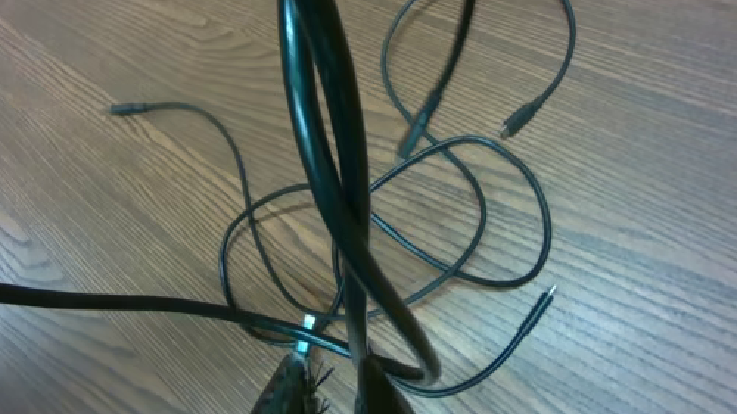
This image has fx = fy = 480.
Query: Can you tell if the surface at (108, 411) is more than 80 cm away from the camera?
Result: no
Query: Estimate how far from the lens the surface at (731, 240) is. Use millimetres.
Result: Seen from the camera, the surface at (731, 240) lies at a depth of 300 mm.
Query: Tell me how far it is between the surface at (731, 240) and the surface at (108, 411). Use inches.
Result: Going straight from the surface at (731, 240) to the surface at (108, 411) covers 18 in.
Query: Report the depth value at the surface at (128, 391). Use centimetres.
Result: The surface at (128, 391) is at a depth of 37 cm.
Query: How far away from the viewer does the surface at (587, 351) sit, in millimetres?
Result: The distance between the lens and the surface at (587, 351) is 299 mm.
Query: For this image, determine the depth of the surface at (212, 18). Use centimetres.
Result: The camera sees the surface at (212, 18) at a depth of 49 cm.
